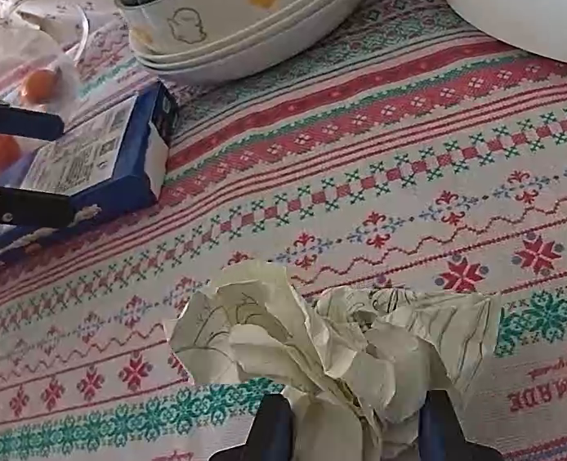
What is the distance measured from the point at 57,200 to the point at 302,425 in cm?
19.3

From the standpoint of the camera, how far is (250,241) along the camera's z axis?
0.219m

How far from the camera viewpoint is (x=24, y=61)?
425 millimetres

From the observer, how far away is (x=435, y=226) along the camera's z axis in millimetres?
185

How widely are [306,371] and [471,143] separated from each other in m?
0.141

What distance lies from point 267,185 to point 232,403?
10.3 cm

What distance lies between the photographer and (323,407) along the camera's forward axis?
0.099 metres

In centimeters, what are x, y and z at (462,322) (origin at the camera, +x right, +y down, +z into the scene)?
(4.3, 2.2, 11.6)

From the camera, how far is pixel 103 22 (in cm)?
42.5

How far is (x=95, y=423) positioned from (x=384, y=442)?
15.5 centimetres

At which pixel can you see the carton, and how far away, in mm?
(91, 161), 281 mm

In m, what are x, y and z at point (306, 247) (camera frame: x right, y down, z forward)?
(0.009, 0.007, 0.205)

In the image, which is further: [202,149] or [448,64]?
[202,149]

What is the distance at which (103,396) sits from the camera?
8.25 inches

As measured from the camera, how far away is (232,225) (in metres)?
0.229

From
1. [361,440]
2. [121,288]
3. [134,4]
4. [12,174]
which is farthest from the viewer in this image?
[12,174]

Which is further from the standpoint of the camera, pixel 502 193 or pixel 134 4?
pixel 134 4

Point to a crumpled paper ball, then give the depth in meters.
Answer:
(354, 366), 0.098 meters

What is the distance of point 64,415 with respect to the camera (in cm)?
21.3
